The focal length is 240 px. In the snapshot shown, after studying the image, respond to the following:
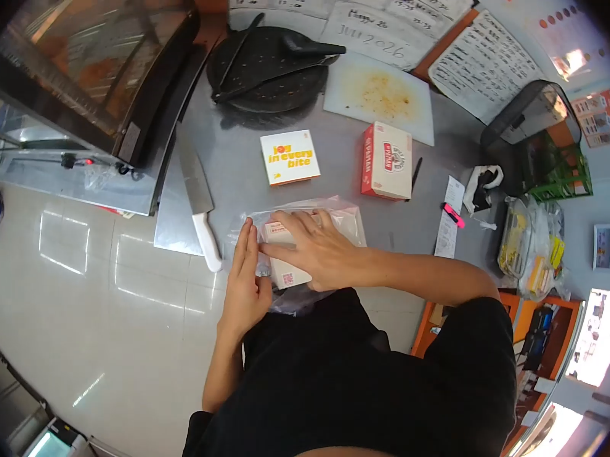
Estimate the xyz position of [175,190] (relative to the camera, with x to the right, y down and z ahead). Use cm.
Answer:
(-28.8, -8.7, 46.2)

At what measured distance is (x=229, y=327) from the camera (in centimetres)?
31.5

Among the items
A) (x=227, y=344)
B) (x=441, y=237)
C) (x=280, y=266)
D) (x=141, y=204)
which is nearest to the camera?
(x=227, y=344)

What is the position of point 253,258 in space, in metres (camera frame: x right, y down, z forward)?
(-0.074, 0.043, 0.329)

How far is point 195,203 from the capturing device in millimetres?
468

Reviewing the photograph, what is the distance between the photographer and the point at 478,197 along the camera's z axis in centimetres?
57.5

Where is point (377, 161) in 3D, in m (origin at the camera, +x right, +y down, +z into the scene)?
(0.162, -0.151, 0.497)

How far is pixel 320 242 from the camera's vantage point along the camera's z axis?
1.096 feet

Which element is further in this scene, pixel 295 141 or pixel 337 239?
pixel 295 141

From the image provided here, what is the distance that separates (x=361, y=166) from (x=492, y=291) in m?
0.408

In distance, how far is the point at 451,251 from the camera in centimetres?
59.6

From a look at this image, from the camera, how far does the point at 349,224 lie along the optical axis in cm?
35.7

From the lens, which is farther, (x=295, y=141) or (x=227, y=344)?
(x=295, y=141)

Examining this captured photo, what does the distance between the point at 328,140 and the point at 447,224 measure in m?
0.423

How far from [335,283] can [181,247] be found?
1.121ft

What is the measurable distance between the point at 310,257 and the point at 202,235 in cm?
25.9

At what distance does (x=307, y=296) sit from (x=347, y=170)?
0.315 meters

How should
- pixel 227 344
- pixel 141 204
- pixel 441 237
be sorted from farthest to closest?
pixel 441 237, pixel 141 204, pixel 227 344

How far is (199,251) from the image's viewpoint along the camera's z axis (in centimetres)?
46.0

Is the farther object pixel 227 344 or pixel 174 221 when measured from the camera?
pixel 174 221

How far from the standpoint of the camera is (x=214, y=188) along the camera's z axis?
48.7 centimetres

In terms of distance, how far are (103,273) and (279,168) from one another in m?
1.508

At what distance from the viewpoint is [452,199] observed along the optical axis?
0.606 metres
